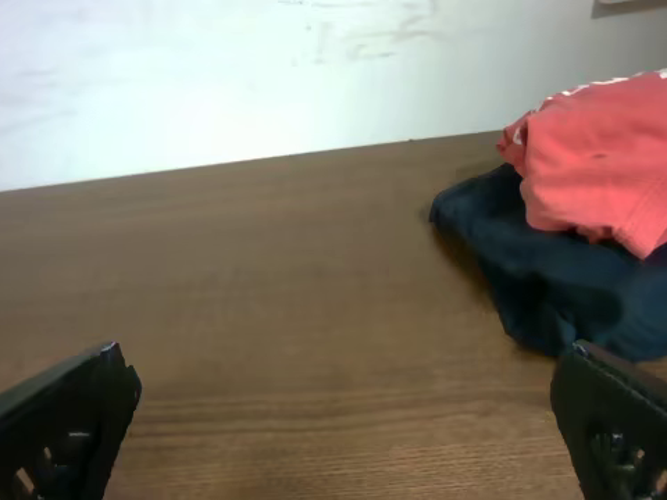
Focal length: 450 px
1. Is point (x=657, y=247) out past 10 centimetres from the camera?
Yes
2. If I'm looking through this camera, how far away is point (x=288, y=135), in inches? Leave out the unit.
23.6
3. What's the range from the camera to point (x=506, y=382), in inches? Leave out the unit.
11.2
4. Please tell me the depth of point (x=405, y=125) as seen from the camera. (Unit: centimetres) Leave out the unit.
59.6
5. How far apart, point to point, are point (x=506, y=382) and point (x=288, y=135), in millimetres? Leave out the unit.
430
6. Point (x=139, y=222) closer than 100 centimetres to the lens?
Yes
